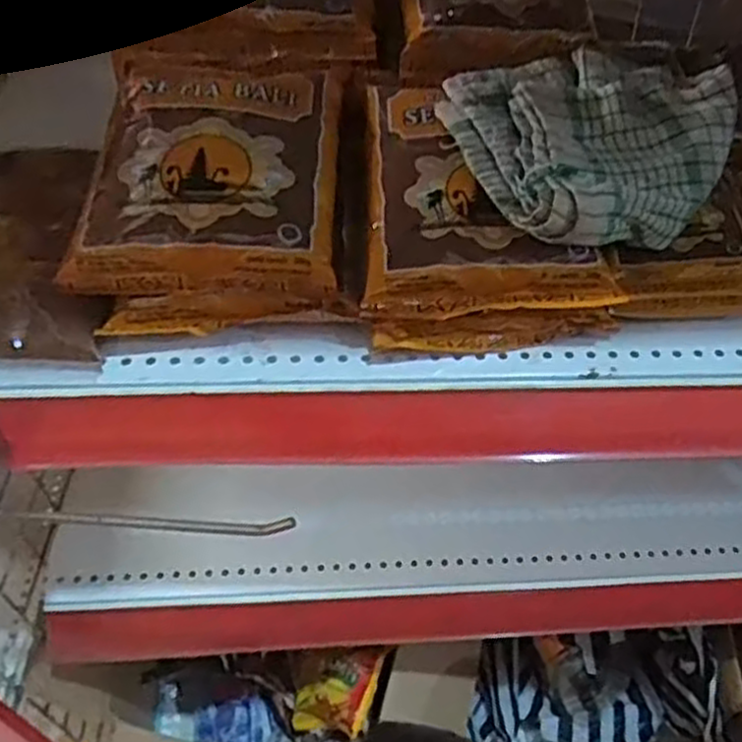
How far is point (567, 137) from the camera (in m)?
0.432
